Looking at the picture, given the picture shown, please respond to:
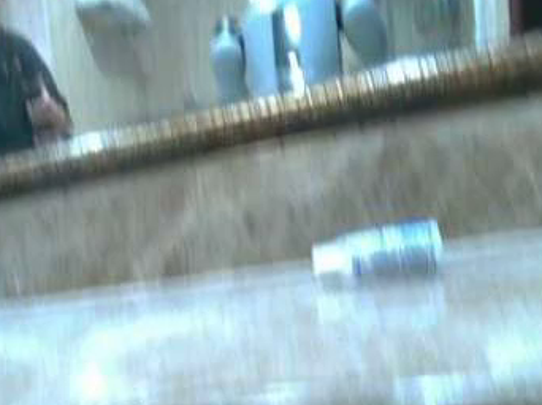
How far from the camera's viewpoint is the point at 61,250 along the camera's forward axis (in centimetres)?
78.9

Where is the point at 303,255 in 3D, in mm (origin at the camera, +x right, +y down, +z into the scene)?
(44, 56, 706)

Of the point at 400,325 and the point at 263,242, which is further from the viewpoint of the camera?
the point at 263,242

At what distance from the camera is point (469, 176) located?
0.60 m

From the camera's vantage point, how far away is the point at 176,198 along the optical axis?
2.443 ft

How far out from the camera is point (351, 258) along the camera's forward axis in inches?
22.62

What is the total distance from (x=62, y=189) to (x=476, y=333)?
64.4cm

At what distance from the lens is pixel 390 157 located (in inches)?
26.61

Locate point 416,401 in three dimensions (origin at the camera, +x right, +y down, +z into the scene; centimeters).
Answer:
(7.6, 7.8, 26.9)

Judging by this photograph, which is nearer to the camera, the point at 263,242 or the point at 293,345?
the point at 293,345

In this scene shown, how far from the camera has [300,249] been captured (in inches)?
27.91

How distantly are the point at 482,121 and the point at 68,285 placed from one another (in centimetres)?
60.7

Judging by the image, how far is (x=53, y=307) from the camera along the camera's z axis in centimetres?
73.5

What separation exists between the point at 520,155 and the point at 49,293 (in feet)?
2.21

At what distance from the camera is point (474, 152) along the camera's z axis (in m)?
0.60

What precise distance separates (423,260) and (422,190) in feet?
0.40

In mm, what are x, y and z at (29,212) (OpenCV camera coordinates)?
(-384, 13, 800)

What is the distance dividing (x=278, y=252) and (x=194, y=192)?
0.14m

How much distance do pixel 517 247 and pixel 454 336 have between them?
26.3 centimetres

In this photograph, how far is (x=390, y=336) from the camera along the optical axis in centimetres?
35.2
